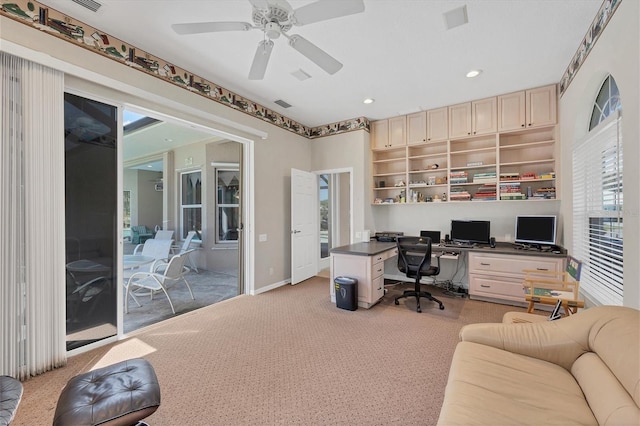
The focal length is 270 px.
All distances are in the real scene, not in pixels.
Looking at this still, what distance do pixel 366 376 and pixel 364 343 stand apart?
1.79 ft

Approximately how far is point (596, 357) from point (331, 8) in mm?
2469

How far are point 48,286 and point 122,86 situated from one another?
1.94 metres

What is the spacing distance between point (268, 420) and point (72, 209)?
2485 mm

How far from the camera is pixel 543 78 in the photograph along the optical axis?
3.46 meters

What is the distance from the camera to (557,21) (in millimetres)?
2414

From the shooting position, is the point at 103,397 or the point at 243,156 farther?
the point at 243,156

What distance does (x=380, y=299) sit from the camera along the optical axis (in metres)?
3.94

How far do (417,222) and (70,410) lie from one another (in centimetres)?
476

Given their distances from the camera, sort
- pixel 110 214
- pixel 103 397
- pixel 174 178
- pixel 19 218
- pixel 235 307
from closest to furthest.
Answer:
pixel 103 397, pixel 19 218, pixel 110 214, pixel 235 307, pixel 174 178

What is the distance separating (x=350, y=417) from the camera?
170cm

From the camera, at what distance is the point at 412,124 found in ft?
15.4

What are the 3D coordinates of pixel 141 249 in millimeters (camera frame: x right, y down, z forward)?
(-3046, 623, 4570)

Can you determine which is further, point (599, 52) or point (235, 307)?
point (235, 307)

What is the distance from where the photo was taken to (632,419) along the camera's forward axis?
0.98 meters

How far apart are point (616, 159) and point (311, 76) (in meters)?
3.07

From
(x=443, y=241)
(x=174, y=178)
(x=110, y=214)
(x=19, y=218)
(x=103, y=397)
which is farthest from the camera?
(x=174, y=178)

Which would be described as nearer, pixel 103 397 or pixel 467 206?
pixel 103 397

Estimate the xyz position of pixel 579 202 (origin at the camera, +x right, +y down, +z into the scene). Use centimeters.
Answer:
(291, -12, 301)

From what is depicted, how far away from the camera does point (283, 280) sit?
4.88 metres

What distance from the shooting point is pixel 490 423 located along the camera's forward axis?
3.53 feet

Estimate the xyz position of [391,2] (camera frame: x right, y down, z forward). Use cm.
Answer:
(58, -172, 219)

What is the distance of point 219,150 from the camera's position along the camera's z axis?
18.6 ft
